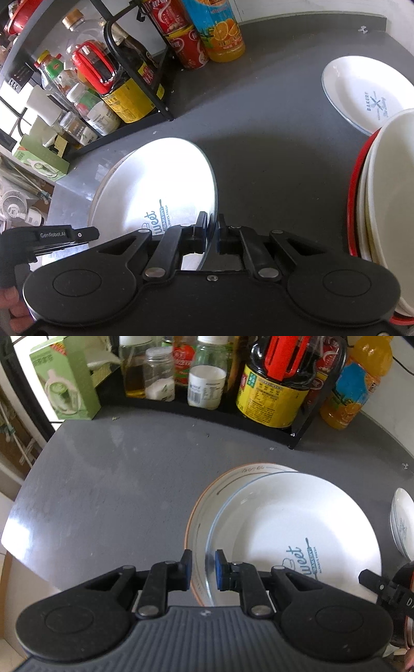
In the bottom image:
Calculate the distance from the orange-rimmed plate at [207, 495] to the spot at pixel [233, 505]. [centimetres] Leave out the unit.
2.7

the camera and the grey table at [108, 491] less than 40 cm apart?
Yes.

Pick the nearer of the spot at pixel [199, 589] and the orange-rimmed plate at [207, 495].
spot at pixel [199, 589]

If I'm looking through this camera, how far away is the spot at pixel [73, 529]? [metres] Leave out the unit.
0.195

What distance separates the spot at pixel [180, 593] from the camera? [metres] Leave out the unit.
0.185

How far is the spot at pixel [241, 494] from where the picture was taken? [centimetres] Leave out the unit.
18.0

